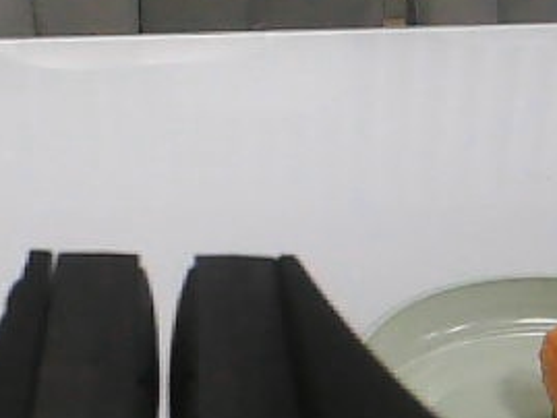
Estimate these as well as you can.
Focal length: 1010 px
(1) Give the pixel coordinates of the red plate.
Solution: not visible
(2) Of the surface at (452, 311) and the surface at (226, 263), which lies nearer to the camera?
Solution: surface at (226, 263)
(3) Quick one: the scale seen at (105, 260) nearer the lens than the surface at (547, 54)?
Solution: not in frame
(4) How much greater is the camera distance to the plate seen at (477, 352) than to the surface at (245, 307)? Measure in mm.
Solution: 338
